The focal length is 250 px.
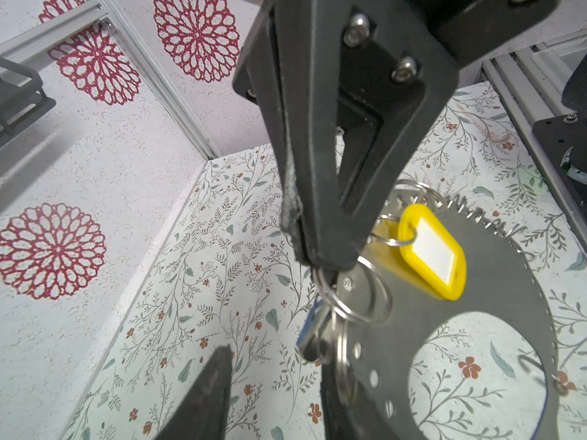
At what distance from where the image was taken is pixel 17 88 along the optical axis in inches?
14.31

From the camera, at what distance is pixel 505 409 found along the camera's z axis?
0.24 metres

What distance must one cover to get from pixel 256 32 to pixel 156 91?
0.73 metres

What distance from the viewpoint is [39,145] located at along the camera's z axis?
1.407 feet

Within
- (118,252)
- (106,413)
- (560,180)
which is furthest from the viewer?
(118,252)

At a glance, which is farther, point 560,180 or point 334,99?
point 560,180

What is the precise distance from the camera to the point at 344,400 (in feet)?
0.22

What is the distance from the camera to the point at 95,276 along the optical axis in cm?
49.7

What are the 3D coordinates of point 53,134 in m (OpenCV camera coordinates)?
(-0.475, -0.159, 0.449)

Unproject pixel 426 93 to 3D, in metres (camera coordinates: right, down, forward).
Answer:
(0.043, -0.039, 0.084)

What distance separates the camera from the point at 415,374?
276 millimetres

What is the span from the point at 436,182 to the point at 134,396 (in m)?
0.58

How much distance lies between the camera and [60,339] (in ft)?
1.42

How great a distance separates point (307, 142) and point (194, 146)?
2.663ft

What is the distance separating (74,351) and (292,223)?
2.025 ft

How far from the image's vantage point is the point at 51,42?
1.433ft

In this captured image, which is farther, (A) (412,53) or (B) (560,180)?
(B) (560,180)
